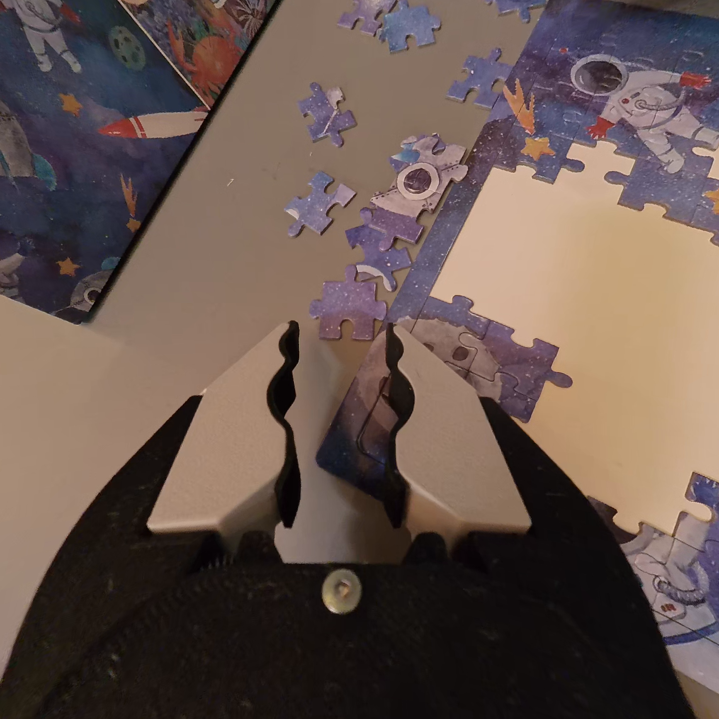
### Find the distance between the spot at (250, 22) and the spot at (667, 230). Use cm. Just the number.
26.8

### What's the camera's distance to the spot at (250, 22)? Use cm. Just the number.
21.3

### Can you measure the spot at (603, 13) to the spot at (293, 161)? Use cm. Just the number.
19.6

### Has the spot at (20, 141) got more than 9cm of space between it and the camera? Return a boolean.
True

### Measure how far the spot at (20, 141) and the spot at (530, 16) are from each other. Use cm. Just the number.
27.9

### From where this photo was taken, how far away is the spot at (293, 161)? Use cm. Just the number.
19.5

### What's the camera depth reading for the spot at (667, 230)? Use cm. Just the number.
16.5

